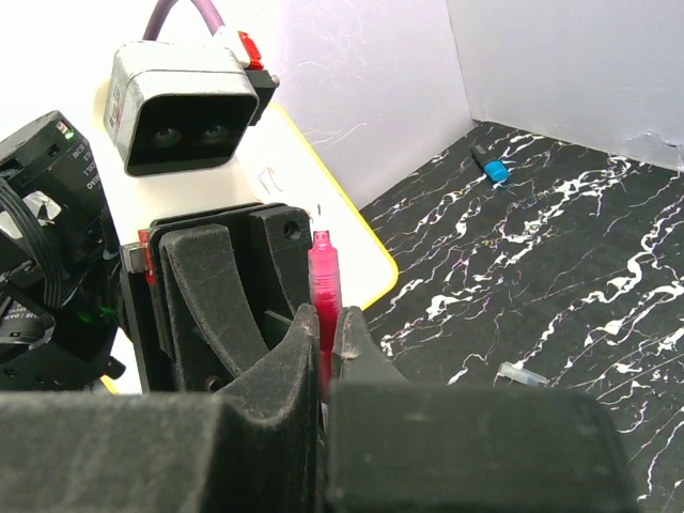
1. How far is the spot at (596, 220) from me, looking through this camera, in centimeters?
56.4 centimeters
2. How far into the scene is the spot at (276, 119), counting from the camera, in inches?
22.2 inches
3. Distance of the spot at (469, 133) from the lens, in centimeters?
82.0 centimeters
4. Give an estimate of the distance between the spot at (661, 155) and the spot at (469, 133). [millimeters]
311 millimeters
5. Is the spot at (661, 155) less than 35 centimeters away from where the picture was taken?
nope
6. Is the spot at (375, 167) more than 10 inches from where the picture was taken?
yep
